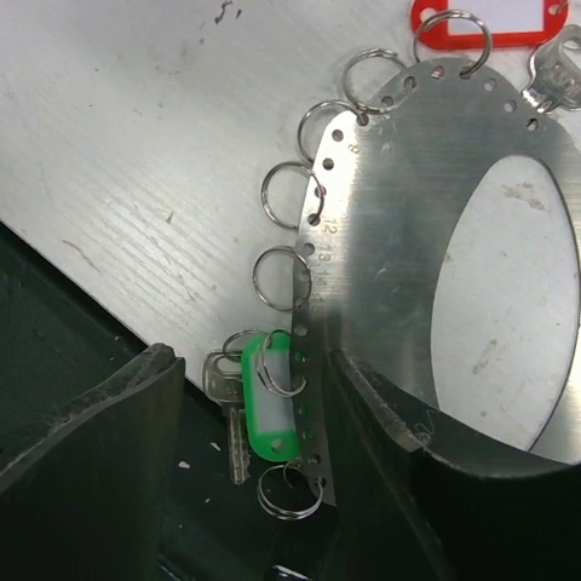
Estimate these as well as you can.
1. Distance from the jaw tips to the green tag seen at [269, 408] along the approach axis (millimetres)?
9 mm
2. Lateral shift needed to align the end effector with the red tag seen at [529, 33]?
Options: left 91 mm | right 91 mm
right 91 mm
3. What's the camera's distance to the red tag seen at [529, 33]?
Options: 169 mm | 107 mm
169 mm
4. State the lateral offset of the green tag seen at [269, 408] with respect to the gripper tips. In millimetres, please.
Right 6 mm
